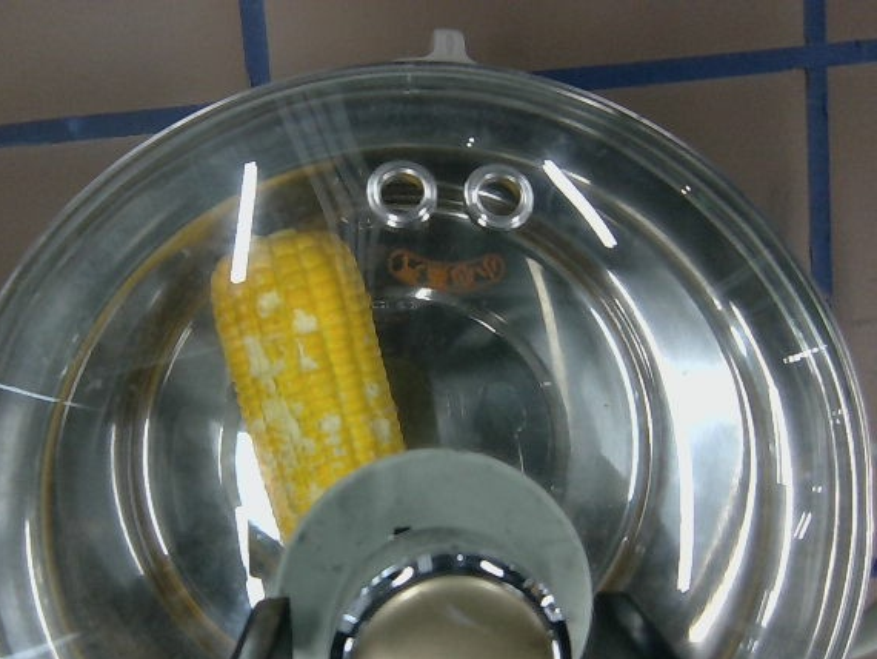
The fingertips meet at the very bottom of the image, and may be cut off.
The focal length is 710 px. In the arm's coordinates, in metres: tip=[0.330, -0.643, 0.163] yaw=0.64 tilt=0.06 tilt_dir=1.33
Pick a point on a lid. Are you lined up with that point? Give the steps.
Lid: pixel (457, 257)
Where the gripper would land: (442, 632)
Error right in the image ≈ 0.018 m
Error up in the image ≈ 0.093 m
Image right, in the arm's axes = (cos(yaw), sin(yaw)) = (cos(0.64), sin(0.64)) = (0.802, 0.597)
Image up, in the arm's axes = (-sin(yaw), cos(yaw)) = (-0.597, 0.802)
Move = error right · image right + error up · image up = 0.018 · (0.802, 0.597) + 0.093 · (-0.597, 0.802) = (-0.041, 0.085) m
New position = tip + move = (0.330, -0.643) + (-0.041, 0.085) = (0.289, -0.558) m
Distance to move = √((-0.041)² + 0.085²) = 0.094 m
Lined up (within 0.02 m)? 0.094 ≥ 0.02, so no
